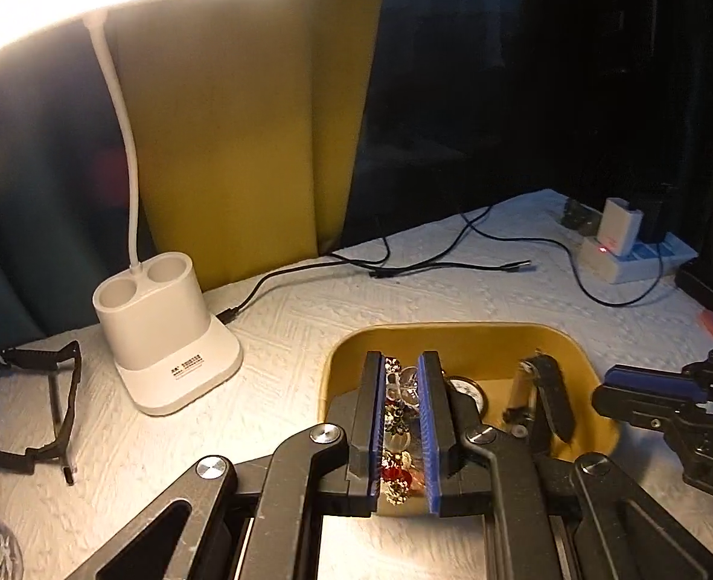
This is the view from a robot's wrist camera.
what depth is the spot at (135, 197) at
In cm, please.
It's about 22.0 cm away.
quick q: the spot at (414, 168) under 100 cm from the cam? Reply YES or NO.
YES
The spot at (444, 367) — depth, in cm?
25.3 cm or so.
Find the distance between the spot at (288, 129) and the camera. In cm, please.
Roughly 29.6 cm from the viewpoint.
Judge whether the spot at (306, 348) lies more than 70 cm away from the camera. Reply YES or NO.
NO
